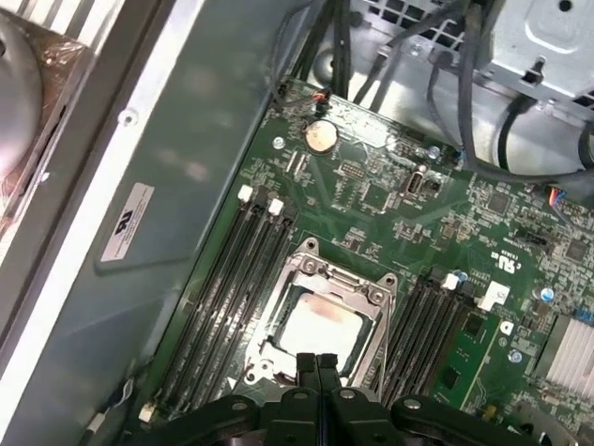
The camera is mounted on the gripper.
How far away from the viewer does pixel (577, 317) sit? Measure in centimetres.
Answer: The depth is 23.4 cm.
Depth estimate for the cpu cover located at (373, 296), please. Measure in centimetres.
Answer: About 23.2 cm from the camera.
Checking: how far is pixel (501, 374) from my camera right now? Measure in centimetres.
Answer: I'd estimate 23.6 cm.
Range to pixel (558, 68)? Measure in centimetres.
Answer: Around 16.1 cm.
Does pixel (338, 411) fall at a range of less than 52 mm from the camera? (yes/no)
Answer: No.
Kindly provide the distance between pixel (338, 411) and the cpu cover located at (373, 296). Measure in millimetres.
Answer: About 134 mm.
